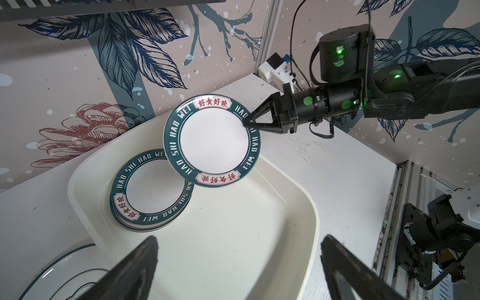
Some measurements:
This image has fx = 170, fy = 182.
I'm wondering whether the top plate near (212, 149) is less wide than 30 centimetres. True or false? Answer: True.
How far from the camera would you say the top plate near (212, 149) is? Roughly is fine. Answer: Around 32 centimetres.
